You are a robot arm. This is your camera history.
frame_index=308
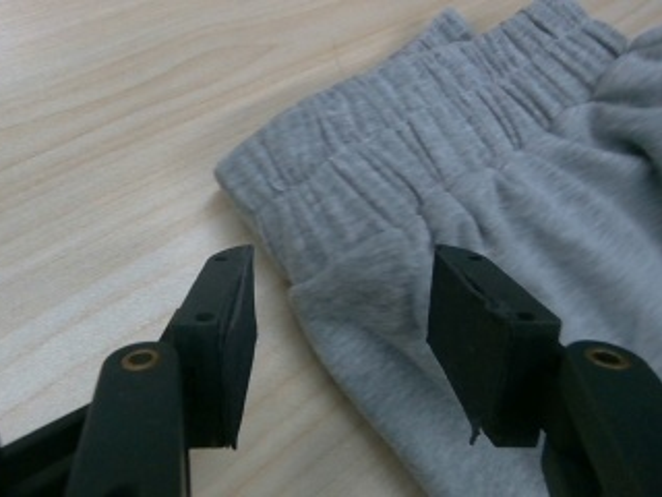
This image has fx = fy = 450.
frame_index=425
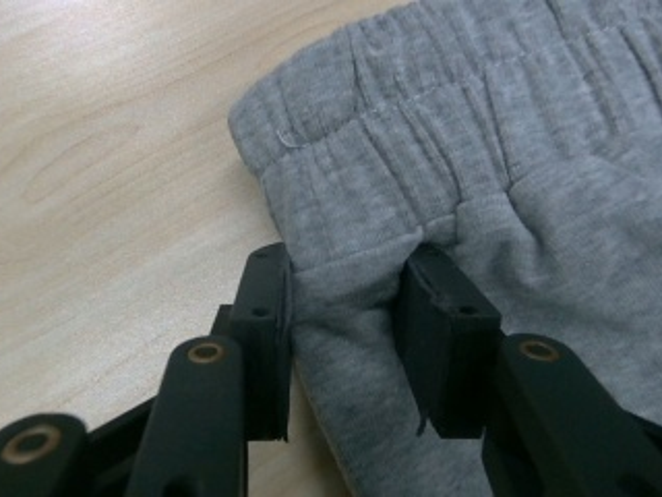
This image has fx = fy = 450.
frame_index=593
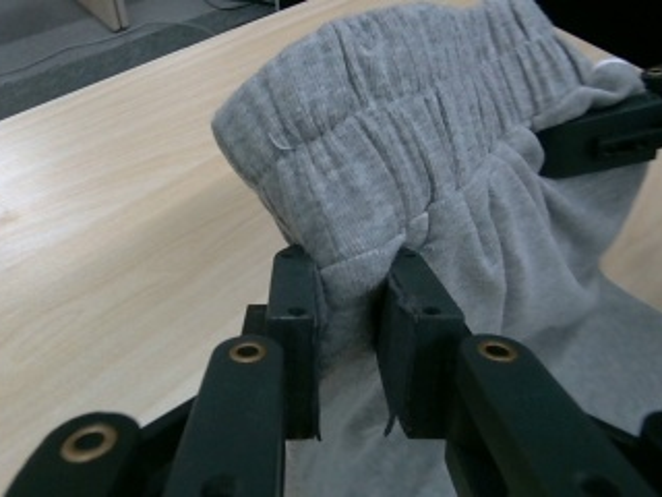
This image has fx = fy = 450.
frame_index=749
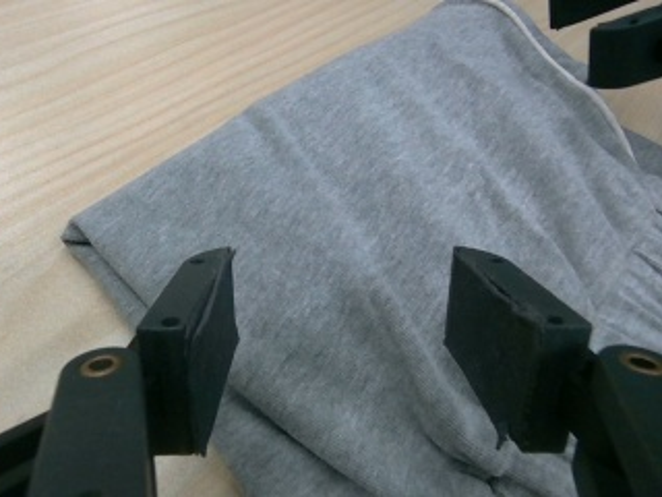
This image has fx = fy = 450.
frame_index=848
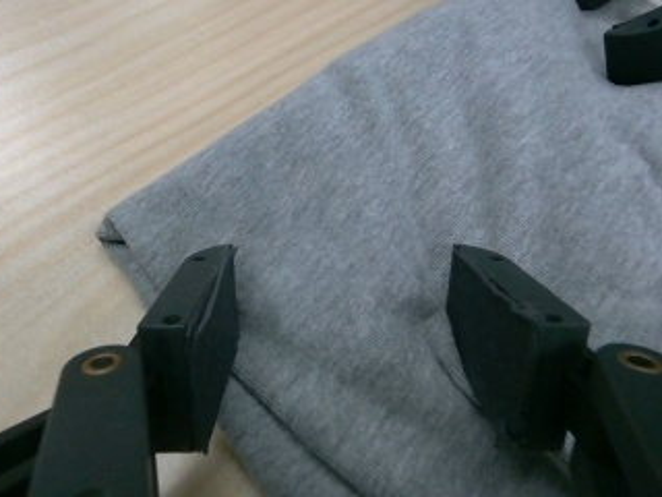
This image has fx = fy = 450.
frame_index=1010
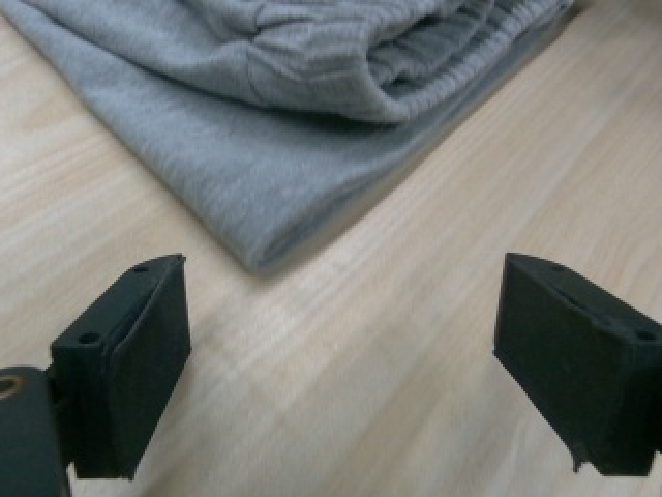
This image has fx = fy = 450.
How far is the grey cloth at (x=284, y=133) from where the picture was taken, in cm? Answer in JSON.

{"result_cm": 14}

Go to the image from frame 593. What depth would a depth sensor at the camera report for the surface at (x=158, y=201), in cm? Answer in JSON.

{"result_cm": 27}

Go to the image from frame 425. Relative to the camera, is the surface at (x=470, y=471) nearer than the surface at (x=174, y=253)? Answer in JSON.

{"result": true}

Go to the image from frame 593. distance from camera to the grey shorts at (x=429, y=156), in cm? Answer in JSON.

{"result_cm": 12}

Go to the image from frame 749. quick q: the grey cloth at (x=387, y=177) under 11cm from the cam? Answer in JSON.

{"result": false}

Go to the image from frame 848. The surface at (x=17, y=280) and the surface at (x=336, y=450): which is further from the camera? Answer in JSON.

{"result": "surface at (x=17, y=280)"}

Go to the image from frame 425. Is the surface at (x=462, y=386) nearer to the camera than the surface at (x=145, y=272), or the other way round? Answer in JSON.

{"result": "surface at (x=462, y=386)"}

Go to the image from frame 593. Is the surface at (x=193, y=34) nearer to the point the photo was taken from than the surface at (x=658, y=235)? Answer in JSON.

{"result": false}

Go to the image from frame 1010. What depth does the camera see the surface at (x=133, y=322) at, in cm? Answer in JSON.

{"result_cm": 7}

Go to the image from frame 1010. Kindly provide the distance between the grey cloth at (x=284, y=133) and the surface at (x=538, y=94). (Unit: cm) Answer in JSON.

{"result_cm": 12}

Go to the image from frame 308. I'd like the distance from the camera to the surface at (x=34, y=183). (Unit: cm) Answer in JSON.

{"result_cm": 13}

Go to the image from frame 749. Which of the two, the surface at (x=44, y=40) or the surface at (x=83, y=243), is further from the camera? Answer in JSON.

{"result": "surface at (x=44, y=40)"}

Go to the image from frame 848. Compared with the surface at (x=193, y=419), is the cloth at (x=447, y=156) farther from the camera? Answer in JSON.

{"result": true}

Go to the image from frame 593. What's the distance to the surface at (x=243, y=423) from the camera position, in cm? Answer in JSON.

{"result_cm": 5}

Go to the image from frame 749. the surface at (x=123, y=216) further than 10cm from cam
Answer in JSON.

{"result": true}

